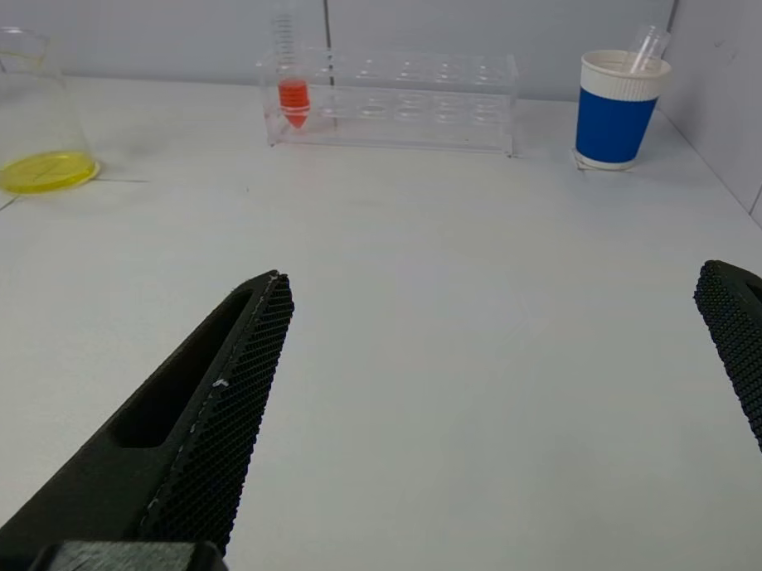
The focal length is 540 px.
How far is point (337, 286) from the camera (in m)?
0.35
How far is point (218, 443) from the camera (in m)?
0.09
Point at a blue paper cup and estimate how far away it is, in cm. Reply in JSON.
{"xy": [619, 94], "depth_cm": 45.5}
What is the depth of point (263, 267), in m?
0.36
